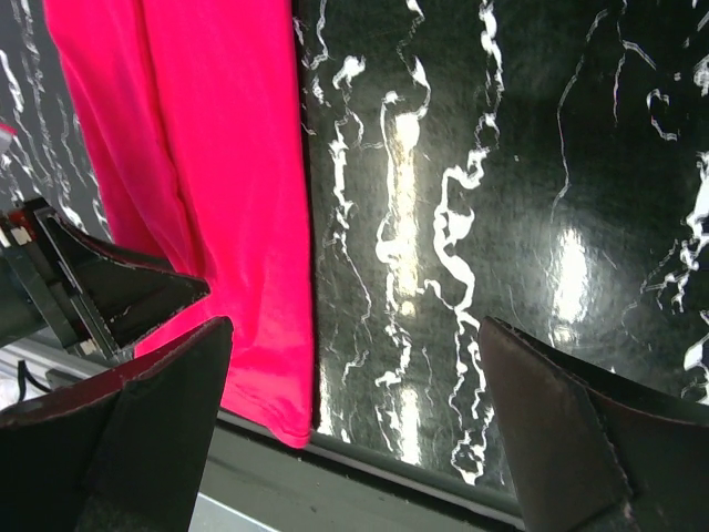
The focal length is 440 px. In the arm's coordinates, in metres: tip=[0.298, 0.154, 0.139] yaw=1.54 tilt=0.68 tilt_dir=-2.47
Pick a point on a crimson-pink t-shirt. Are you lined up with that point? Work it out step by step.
Crimson-pink t-shirt: at (183, 88)
Going straight down, the gripper lands at: (457, 233)
Gap right in the picture ≈ -0.194 m
Gap up in the picture ≈ 0.083 m
Picture right, in the arm's axes = (cos(yaw), sin(yaw)) = (cos(1.54), sin(1.54)) = (0.031, 1.000)
Picture up, in the arm's axes = (-sin(yaw), cos(yaw)) = (-1.000, 0.031)
Move = gap right · picture right + gap up · picture up = -0.194 · (0.031, 1.000) + 0.083 · (-1.000, 0.031) = (-0.089, -0.191) m
New position = tip + move = (0.298, 0.154) + (-0.089, -0.191) = (0.209, -0.037) m
Distance to move = √((-0.089)² + (-0.191)²) = 0.211 m
Lined up (within 0.02 m)? 0.211 ≥ 0.02, so no
